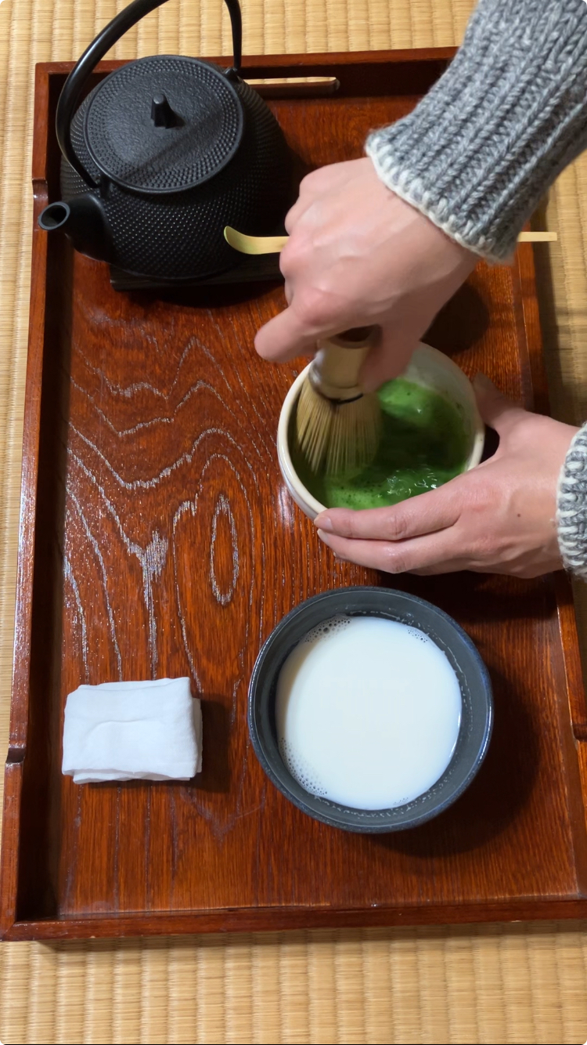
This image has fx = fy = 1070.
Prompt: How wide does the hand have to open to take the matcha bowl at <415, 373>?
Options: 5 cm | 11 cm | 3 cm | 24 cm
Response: 11 cm

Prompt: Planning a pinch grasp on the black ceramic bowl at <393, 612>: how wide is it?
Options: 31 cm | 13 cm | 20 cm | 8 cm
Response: 13 cm

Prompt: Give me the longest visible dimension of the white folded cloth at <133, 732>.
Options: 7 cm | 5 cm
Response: 7 cm

